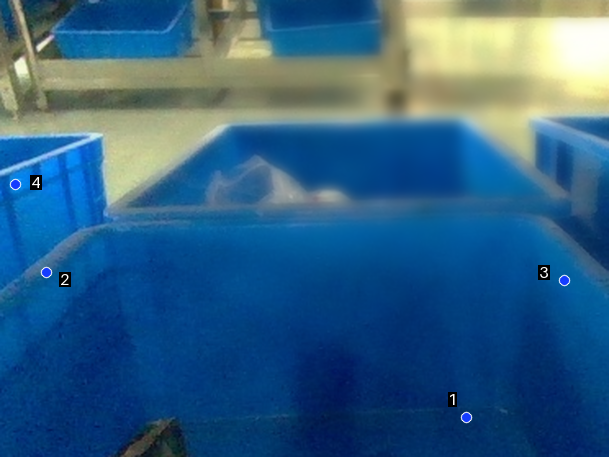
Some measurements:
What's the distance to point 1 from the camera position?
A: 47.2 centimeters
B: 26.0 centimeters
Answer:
A: 47.2 centimeters
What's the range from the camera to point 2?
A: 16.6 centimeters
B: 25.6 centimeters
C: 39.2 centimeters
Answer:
C: 39.2 centimeters
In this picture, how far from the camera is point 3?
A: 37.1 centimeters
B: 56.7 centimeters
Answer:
A: 37.1 centimeters
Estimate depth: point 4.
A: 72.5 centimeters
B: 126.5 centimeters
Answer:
A: 72.5 centimeters
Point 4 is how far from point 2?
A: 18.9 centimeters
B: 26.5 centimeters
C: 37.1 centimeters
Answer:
C: 37.1 centimeters
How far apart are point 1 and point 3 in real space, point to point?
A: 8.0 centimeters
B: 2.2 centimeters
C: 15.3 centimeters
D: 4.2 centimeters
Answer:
C: 15.3 centimeters
